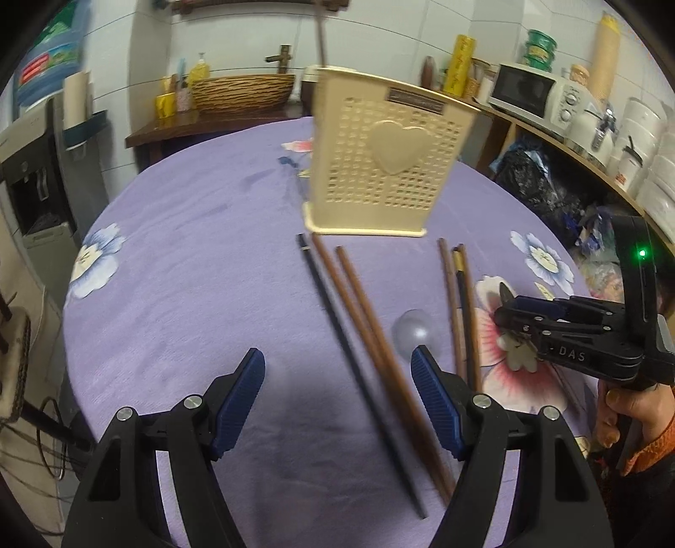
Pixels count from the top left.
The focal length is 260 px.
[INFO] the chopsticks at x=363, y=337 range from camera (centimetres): 17
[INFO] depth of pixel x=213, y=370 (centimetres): 14
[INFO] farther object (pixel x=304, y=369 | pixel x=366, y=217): pixel x=366, y=217
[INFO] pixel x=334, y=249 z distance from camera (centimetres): 23
